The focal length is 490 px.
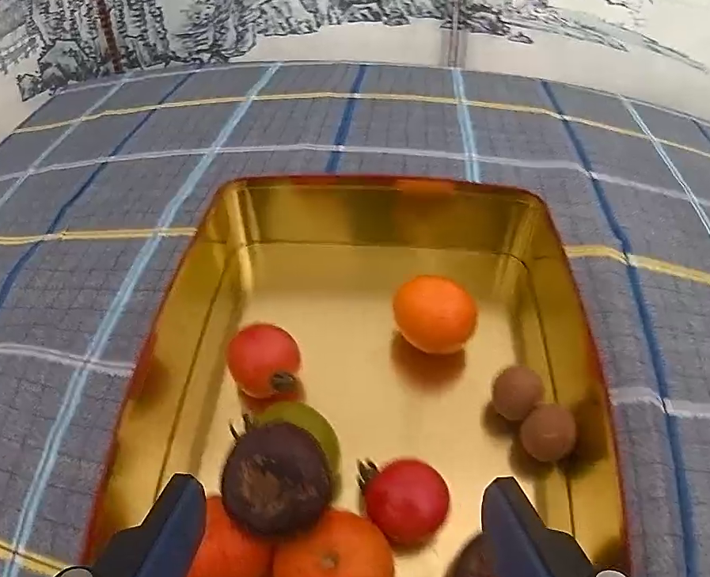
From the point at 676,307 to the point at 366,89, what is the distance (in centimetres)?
34.8

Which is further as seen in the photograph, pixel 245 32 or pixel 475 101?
pixel 245 32

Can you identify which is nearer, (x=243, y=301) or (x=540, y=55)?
(x=243, y=301)

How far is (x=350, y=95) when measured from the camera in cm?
45.6

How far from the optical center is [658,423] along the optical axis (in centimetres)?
19.5

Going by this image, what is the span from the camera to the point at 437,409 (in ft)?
0.70

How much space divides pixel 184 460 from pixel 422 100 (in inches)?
15.27

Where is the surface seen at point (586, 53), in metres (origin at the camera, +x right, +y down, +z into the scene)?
(0.325, -0.343, 0.578)

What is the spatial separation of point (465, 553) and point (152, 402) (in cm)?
13.5

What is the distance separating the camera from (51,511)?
173 mm

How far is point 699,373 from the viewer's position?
8.79 inches

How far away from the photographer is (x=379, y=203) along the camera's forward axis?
0.875ft

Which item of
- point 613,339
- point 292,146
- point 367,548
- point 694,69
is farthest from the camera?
point 694,69

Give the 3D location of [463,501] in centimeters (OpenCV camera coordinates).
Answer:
(4.5, 8.6, 18.2)

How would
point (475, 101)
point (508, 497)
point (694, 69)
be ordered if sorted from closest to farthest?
point (508, 497) < point (475, 101) < point (694, 69)

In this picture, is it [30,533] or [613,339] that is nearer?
[30,533]

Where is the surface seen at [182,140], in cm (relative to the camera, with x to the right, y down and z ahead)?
(-15.2, -13.6, 40.2)

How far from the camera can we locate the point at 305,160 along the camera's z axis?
36.5 centimetres

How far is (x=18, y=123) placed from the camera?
675mm

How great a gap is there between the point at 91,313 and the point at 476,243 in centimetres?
23.1

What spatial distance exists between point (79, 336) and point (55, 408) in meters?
0.05

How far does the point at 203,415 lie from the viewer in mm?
210

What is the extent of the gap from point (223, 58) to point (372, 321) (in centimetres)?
56.4
